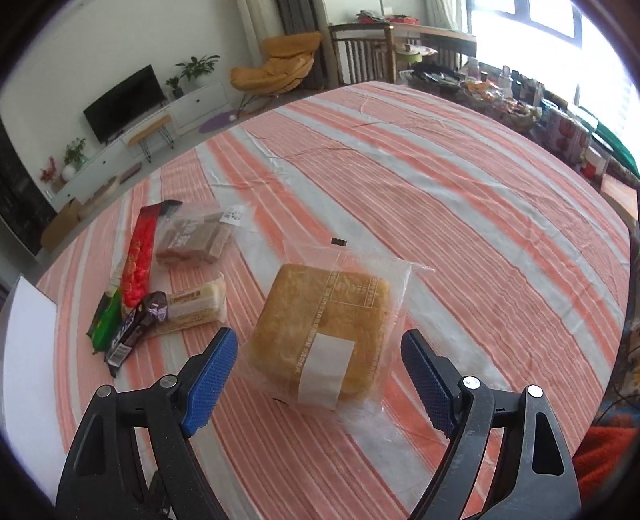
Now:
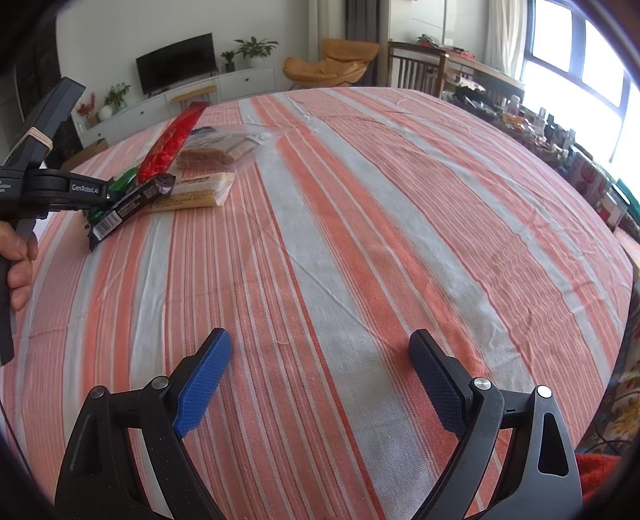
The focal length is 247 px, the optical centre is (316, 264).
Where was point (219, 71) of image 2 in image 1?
[168, 100]
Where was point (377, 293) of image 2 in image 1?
[394, 389]
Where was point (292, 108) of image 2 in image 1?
[254, 149]
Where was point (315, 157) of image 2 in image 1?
[298, 228]
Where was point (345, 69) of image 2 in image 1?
[292, 66]
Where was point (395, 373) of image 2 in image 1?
[418, 450]
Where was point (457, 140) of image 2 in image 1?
[436, 147]
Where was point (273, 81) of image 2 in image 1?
[223, 94]
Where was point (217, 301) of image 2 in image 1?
[262, 426]
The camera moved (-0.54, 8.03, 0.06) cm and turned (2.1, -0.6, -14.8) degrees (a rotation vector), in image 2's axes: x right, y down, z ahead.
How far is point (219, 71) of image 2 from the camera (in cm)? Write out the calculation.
In image 1: (168, 100)
Lens distortion: too large to triangulate
Depth ≈ 189.0 cm
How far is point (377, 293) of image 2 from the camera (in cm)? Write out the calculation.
In image 1: (394, 389)
Lens distortion: too large to triangulate
Depth ≈ 13.5 cm
